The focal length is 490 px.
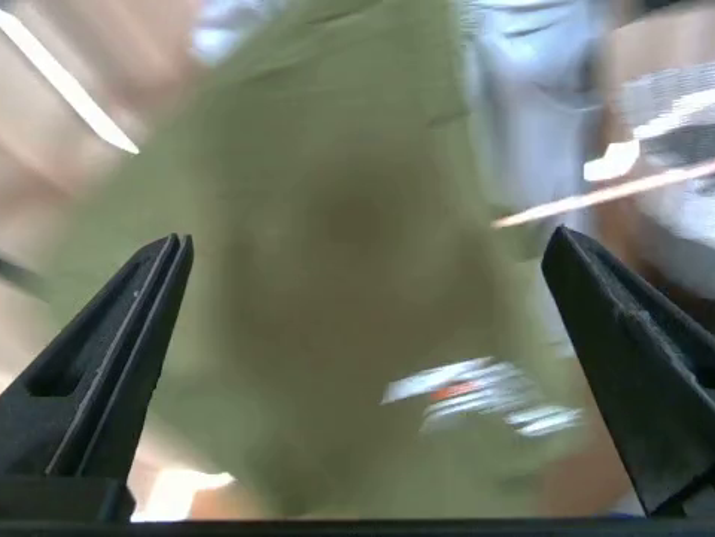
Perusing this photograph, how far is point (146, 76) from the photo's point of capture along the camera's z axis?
26.67 inches

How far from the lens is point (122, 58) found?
64.7cm

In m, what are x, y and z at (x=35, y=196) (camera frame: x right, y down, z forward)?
(-0.491, -0.110, 0.699)

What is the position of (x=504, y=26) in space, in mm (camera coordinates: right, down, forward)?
(118, -198, 400)

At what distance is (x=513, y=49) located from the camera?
1.349 ft

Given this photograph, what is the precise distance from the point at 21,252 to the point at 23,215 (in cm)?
6.1

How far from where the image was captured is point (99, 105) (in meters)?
0.654

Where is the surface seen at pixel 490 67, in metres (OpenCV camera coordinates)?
(0.114, -0.174, 0.426)

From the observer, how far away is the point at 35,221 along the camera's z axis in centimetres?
71.4

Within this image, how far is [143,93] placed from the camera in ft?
2.250

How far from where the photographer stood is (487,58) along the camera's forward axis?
0.423m

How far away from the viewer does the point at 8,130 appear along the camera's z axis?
0.631 metres

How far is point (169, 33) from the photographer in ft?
2.181
